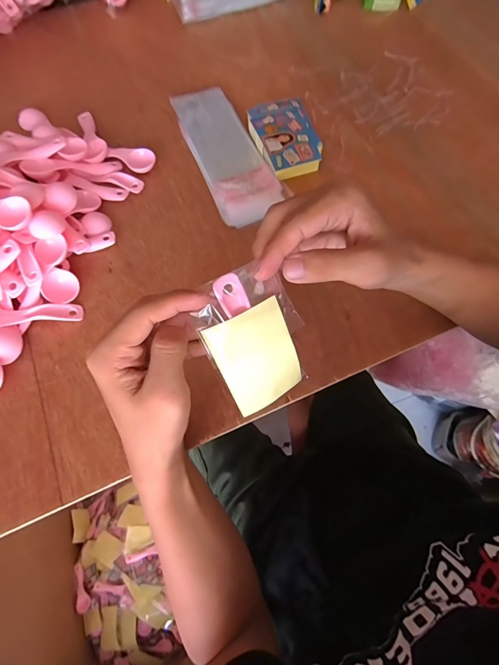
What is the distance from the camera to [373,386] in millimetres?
622

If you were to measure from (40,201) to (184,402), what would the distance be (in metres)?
0.309

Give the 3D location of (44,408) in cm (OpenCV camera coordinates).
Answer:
(-19.4, 7.2, 32.0)

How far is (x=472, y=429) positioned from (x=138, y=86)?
1191 mm

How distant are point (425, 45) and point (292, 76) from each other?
10.11 inches

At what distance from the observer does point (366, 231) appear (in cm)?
22.1

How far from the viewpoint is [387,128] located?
47.1cm

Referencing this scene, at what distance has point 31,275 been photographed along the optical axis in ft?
1.122

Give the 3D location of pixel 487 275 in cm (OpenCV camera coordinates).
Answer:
(19.3, -4.6, 27.5)

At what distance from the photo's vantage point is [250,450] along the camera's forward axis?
527 millimetres

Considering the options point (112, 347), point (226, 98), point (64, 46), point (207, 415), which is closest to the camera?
point (112, 347)

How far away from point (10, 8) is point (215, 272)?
23.13 inches

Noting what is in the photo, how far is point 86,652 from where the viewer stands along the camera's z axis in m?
0.844

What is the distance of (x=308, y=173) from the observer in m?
0.443

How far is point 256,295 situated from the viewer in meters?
0.245

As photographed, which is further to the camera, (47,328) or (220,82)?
(220,82)

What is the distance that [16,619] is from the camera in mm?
696

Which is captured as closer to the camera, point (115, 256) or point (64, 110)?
point (115, 256)

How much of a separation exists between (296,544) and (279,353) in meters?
0.285

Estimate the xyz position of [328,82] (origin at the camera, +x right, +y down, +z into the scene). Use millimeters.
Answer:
(120, -382, 518)

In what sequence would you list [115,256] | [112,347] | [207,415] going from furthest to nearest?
[115,256] > [207,415] > [112,347]

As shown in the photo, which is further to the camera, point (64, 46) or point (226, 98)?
point (64, 46)

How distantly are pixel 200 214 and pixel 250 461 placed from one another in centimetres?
36.5
